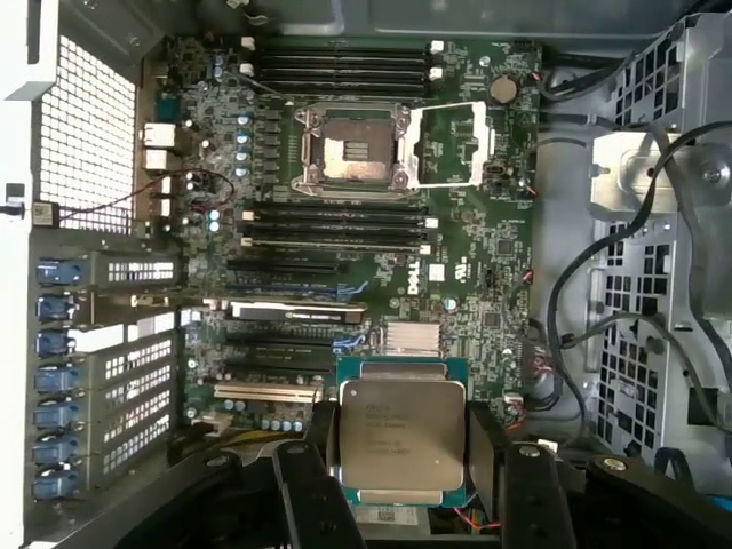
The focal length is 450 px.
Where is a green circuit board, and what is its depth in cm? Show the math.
Location: (451, 286)
Endpoints: (180, 232), (531, 235)
Span in the image = √((531 - 180)² + (235 - 232)²) = 351 px
Physical span ≈ 28.5 cm
Distance from the camera = focal length · physical span / span in the image = 450 · 28.5 / 351 = 36.5 cm
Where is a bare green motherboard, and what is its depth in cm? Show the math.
Location: (430, 254)
Endpoints: (180, 233), (531, 233)
Span in the image = 531 - 180 = 351 px
Physical span ≈ 28.5 cm
Distance from the camera = focal length · physical span / span in the image = 450 · 28.5 / 351 = 36.5 cm
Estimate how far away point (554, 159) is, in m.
0.372
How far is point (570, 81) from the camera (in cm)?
36.6
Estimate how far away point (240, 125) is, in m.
0.367
